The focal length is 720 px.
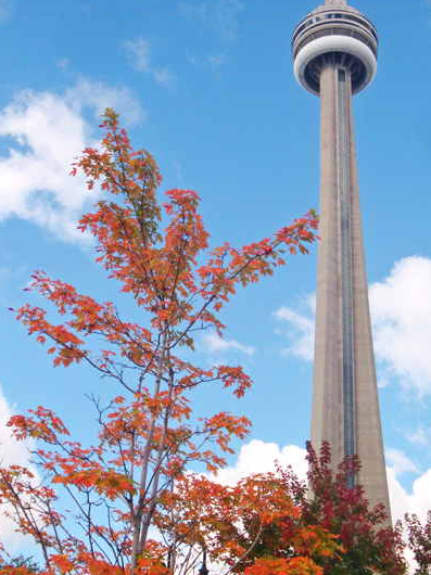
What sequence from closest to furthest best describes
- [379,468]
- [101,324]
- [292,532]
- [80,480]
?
[80,480], [101,324], [292,532], [379,468]

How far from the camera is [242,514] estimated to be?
9.73 m

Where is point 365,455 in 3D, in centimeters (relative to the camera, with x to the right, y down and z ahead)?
(1309, 1459, 6335)

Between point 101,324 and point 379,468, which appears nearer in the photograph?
point 101,324

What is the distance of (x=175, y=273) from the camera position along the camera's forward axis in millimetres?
9759

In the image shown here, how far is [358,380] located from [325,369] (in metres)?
4.28

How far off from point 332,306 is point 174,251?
58.8m

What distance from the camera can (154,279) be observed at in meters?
9.76

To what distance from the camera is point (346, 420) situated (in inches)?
2551

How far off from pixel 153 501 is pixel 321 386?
184ft

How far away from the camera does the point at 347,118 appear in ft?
248

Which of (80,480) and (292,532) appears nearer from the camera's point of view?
(80,480)

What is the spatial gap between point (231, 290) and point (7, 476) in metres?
3.62

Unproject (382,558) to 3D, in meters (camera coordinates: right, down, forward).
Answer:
(3.72, 6.00, 16.26)

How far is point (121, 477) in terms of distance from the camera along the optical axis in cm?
764

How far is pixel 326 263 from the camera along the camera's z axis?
68.3 meters

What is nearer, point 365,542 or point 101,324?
point 101,324

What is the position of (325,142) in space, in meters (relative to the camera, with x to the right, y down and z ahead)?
(11.43, -15.10, 73.72)

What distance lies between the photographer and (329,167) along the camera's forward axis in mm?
72270

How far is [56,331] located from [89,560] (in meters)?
2.72

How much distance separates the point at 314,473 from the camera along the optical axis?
61.1ft

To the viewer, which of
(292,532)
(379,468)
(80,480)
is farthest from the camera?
(379,468)

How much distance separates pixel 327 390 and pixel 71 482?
57372 mm
